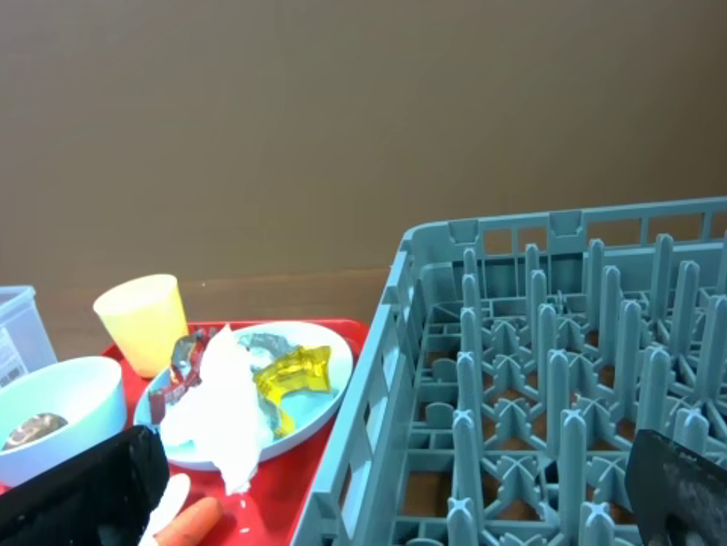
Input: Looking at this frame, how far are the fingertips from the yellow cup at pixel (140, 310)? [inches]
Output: Roughly 16.3 inches.
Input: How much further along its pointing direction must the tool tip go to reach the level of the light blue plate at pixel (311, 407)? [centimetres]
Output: 23.4 centimetres more.
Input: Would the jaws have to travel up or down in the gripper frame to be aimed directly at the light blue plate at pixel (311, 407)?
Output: It's down in the gripper's frame.
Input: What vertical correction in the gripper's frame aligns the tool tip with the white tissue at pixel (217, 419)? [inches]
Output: For the arm to point straight at the white tissue at pixel (217, 419), its up/down shift in the gripper frame is 6.4 inches down.
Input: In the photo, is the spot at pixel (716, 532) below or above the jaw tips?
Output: The spot at pixel (716, 532) appears below the jaw tips in the photo.
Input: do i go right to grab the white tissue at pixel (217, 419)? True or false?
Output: false
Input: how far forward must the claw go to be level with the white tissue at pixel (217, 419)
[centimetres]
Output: Something like 19.2 centimetres.
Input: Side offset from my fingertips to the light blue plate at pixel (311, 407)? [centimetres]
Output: Around 6.5 centimetres left.
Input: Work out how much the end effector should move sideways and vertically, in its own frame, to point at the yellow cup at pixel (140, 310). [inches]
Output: To center the yellow cup at pixel (140, 310) on the tool axis, the gripper moves 9.0 inches left and 5.7 inches down.
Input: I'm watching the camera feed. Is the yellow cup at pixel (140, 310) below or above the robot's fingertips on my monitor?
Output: The yellow cup at pixel (140, 310) appears above the robot's fingertips in the frame.
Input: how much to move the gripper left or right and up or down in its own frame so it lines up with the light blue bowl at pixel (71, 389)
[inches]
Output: The gripper should go 11.1 inches left and 7.8 inches down.
